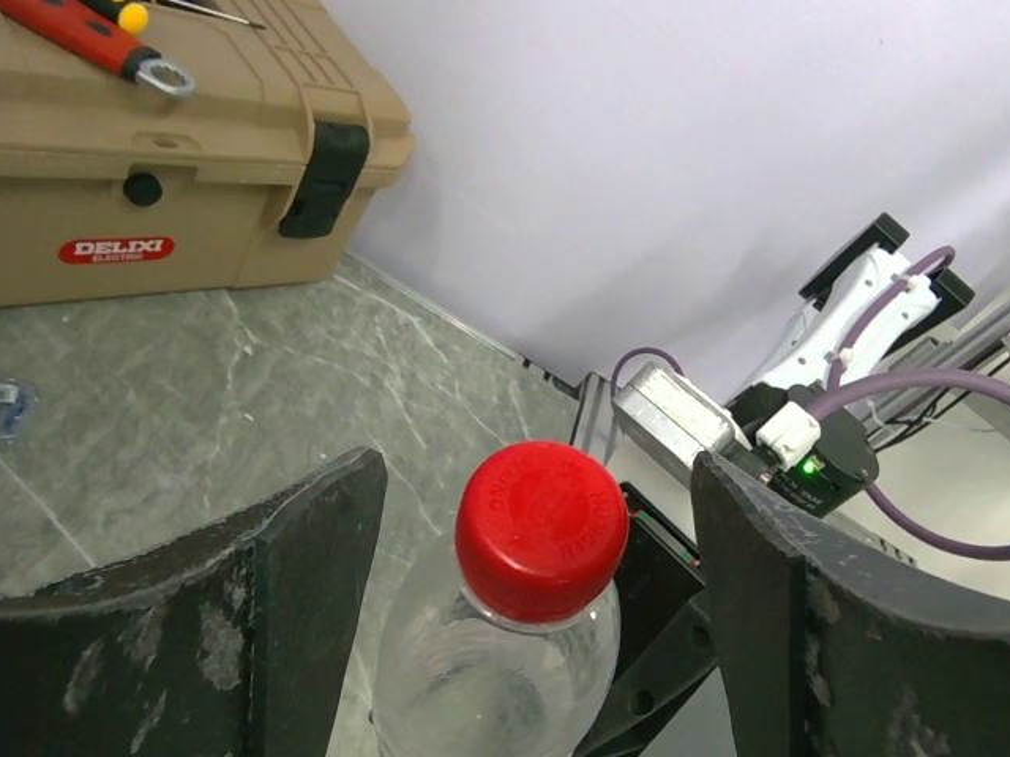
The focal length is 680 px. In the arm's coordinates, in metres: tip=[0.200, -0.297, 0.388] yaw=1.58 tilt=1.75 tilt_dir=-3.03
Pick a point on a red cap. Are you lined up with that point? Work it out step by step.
Red cap: pixel (543, 516)
Spot straight below the gripper: below the image
Error right in the image: about -0.002 m
Error up in the image: about -0.021 m (measured parallel to the ground, though from here the point appears above the landing spot)
Image right, in the arm's axes = (cos(yaw), sin(yaw)) = (cos(1.58), sin(1.58)) = (-0.009, 1.000)
Image up, in the arm's axes = (-sin(yaw), cos(yaw)) = (-1.000, -0.009)
Move = error right * image right + error up * image up = -0.002 * (-0.009, 1.000) + (-0.021) * (-1.000, -0.009) = (0.021, -0.002) m
Goal = tip + move = (0.200, -0.297) + (0.021, -0.002) = (0.221, -0.299) m
Length of the move = sqrt(0.021^2 + (-0.002)^2) = 0.021 m
Lined up (within 0.02 m)? 0.021 >= 0.02, so no
